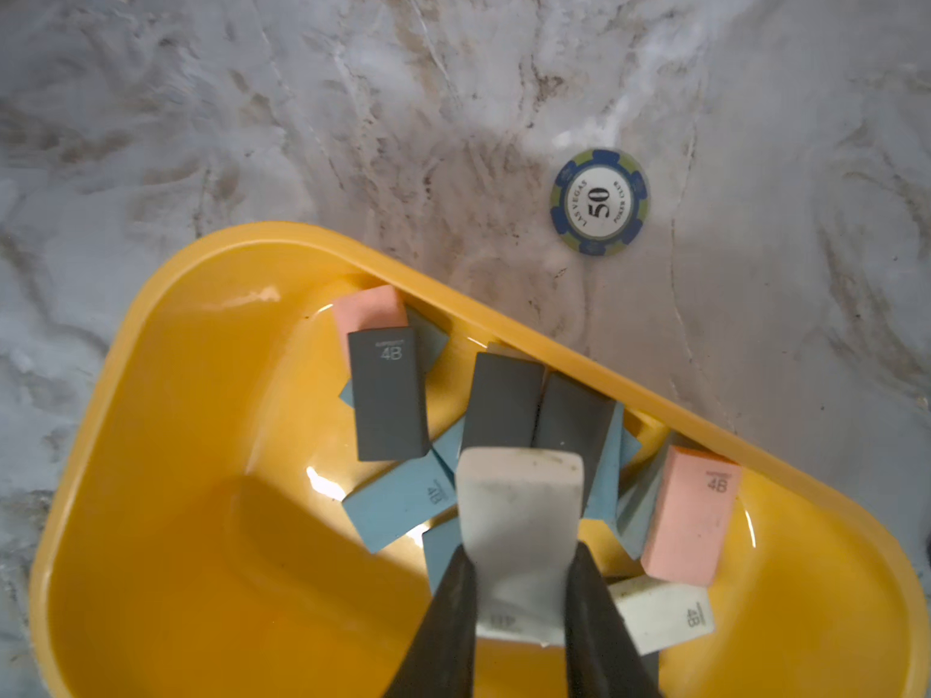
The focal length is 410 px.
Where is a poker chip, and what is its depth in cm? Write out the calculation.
Pixel: (600, 186)
Edges: (551, 201), (648, 201)
Apparent span = 648 − 551 = 97 px
Actual span ≈ 4.0 cm
Distance = focal length × actual span ÷ apparent span = 410 × 4.0 ÷ 97 = 16.9 cm
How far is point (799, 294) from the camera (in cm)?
17.0
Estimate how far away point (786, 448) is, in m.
0.175
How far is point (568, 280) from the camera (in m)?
0.172
